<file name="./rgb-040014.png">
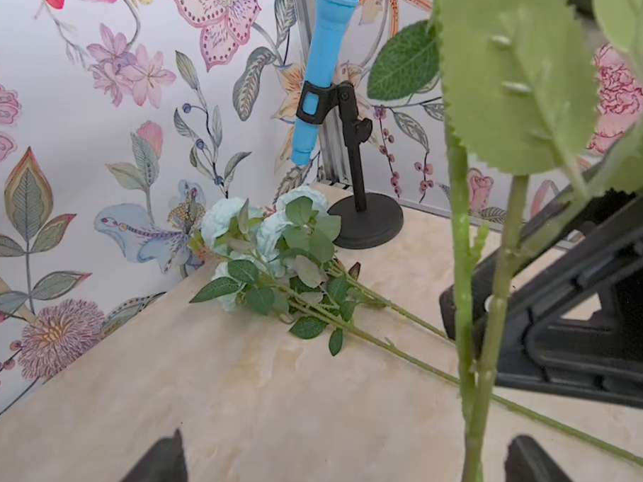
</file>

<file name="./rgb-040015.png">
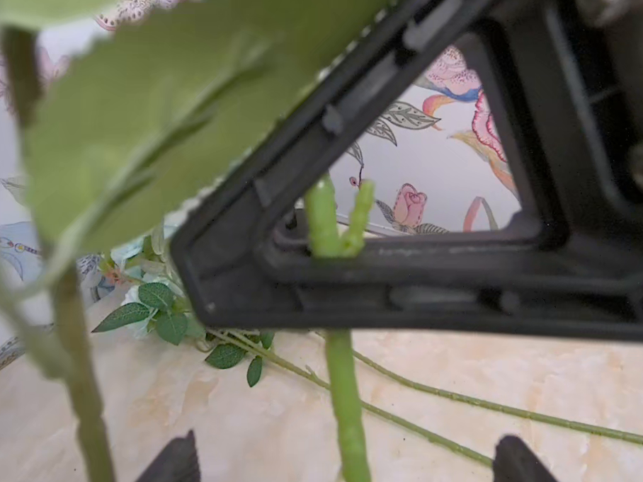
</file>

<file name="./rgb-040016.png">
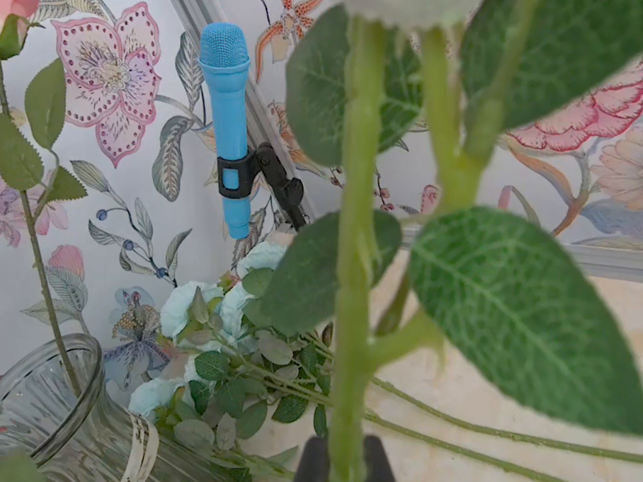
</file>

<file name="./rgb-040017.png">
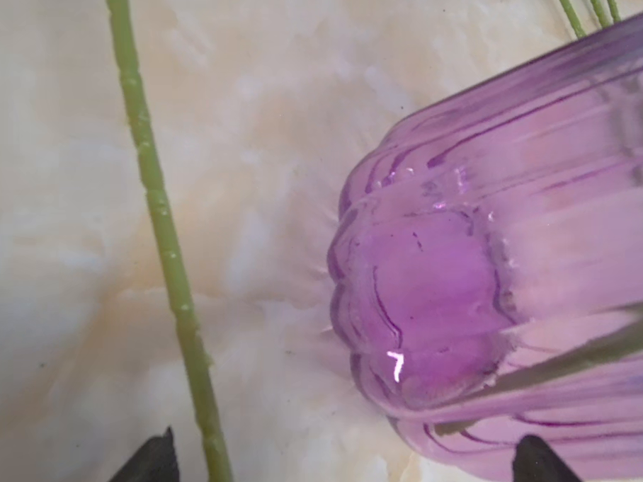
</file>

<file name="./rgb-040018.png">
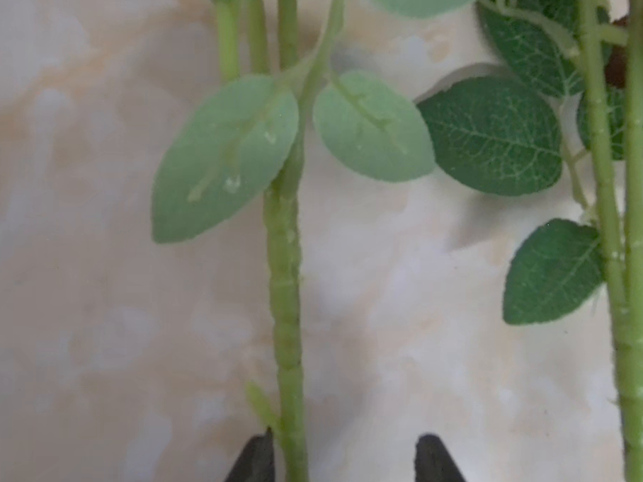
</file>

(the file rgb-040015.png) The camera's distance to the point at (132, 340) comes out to 53.6 centimetres.
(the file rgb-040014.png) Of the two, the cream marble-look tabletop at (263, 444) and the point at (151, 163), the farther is the point at (151, 163).
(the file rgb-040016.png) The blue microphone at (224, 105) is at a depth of 47.0 centimetres.
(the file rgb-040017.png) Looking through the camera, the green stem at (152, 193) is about 12.9 centimetres away.
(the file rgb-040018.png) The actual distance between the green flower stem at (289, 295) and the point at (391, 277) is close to 2.5 centimetres.
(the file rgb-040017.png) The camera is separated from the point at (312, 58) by 16.7 centimetres.
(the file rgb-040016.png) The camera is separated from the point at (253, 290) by 55.0 centimetres.
